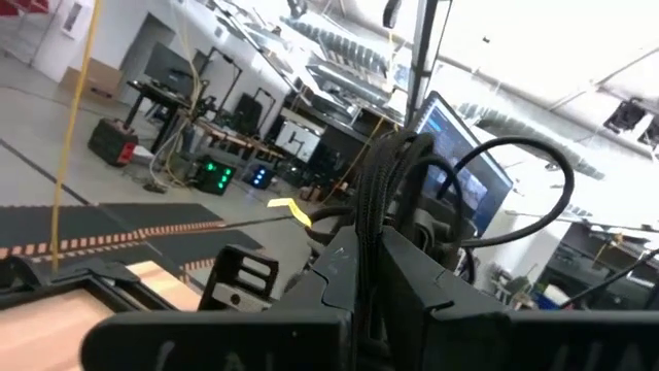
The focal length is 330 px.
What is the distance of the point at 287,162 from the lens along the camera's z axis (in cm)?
554.4

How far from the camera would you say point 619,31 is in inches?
107.12

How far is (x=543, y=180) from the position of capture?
470.8 centimetres

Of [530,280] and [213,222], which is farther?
[530,280]

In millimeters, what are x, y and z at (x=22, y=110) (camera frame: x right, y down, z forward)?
(-3280, -825, 3492)

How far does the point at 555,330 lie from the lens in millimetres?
35

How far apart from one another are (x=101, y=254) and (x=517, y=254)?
5.179 m

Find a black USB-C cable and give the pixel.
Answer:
(383, 196)

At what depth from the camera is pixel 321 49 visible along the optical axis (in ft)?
15.900

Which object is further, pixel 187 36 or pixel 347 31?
pixel 187 36

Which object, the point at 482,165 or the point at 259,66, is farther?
the point at 259,66

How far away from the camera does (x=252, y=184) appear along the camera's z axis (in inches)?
219.33

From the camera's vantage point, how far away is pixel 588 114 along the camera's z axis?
12.198 feet

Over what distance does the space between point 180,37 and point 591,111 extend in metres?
5.511

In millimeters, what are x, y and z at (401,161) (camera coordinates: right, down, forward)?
(24, -10, 117)

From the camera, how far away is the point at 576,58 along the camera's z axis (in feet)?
10.346

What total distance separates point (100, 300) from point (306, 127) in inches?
200.33

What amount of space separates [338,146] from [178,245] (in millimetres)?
3349
